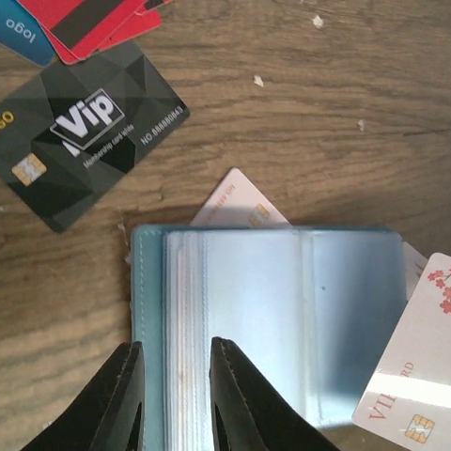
> Planning a pinch grasp on the dark VIP card at (81,124): how wide is it in cm? Return JSON.
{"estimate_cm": 5.3}
> If you stretched a string from the blue card at (1,19) straight to the white card at (414,404), how long would it be in cm? Return JSON.
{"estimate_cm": 23.4}
> Find the depth of the blue card at (1,19). I need it in cm. Return JSON.
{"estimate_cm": 14.5}
